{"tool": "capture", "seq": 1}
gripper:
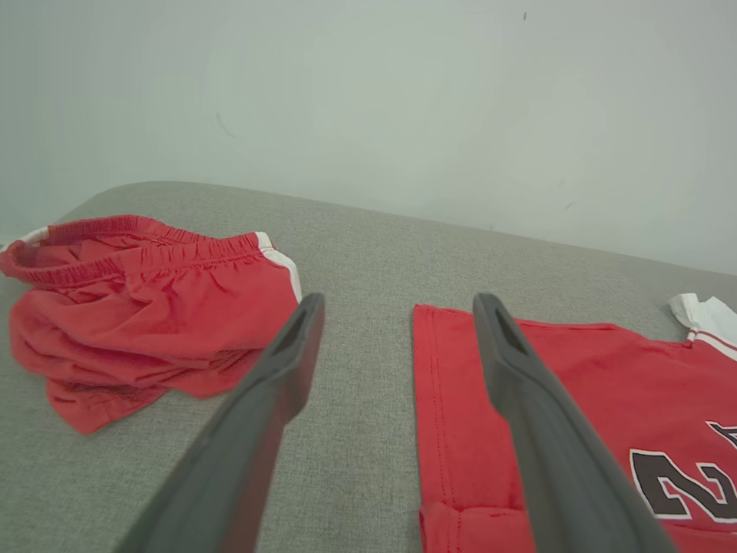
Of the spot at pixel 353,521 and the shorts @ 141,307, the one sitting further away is the shorts @ 141,307.
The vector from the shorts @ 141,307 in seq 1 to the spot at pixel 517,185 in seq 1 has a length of 544 mm.
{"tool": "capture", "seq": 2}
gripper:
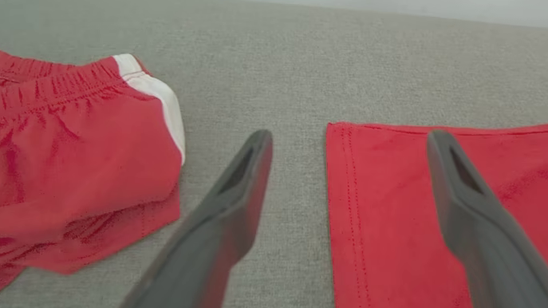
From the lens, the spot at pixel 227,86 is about 291 mm away.
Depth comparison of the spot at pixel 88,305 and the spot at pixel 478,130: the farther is the spot at pixel 478,130.
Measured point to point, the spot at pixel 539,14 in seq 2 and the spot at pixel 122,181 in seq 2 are 635 mm apart.
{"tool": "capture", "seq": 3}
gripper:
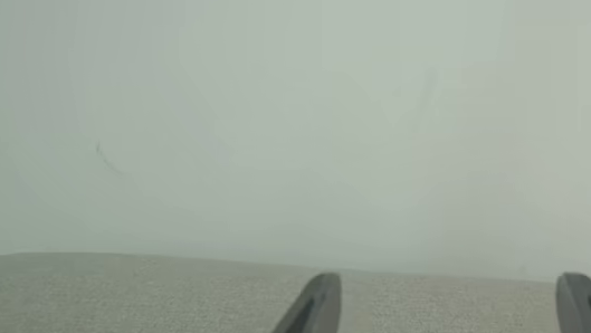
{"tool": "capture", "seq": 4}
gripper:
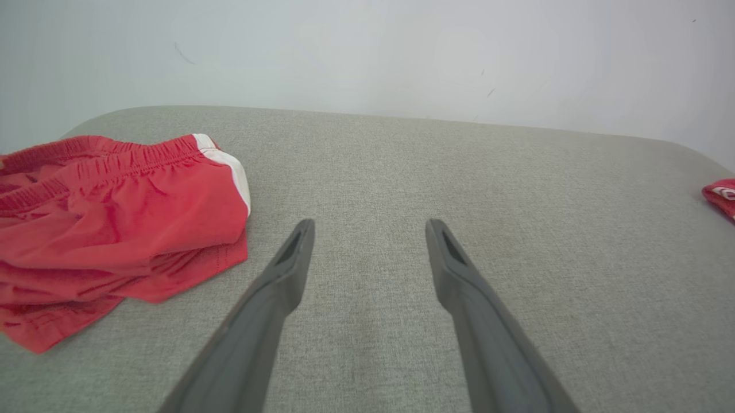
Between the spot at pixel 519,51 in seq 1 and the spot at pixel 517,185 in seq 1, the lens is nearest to the spot at pixel 519,51 in seq 1.
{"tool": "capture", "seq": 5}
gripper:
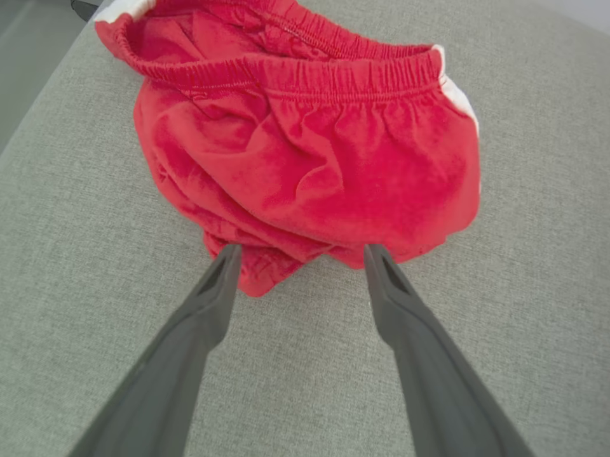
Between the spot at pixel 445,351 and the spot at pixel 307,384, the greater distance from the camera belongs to the spot at pixel 307,384.
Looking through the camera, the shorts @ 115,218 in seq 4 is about 159 mm away.
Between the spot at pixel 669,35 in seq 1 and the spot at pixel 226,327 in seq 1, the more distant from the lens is the spot at pixel 669,35 in seq 1.
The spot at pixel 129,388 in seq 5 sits 58 mm from the camera.
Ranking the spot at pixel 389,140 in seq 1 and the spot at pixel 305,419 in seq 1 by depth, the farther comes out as the spot at pixel 389,140 in seq 1.
